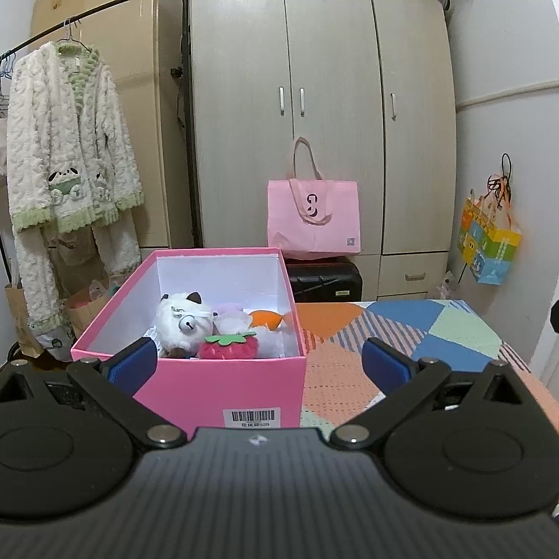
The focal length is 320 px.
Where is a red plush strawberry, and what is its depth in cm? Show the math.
Position in the image: (229, 347)
Edge pixels: (199, 347), (258, 345)
Apparent span = √((258 - 199)² + (347 - 345)²) = 59 px
True span ≈ 6.4 cm
Depth = focal length × true span / apparent span = 320 × 6.4 / 59 = 34.7 cm
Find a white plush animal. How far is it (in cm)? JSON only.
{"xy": [184, 323], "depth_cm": 35.2}
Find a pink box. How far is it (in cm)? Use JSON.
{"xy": [227, 387], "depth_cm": 24.5}
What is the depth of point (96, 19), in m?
0.983
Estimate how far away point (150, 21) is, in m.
0.995
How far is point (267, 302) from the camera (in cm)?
52.9
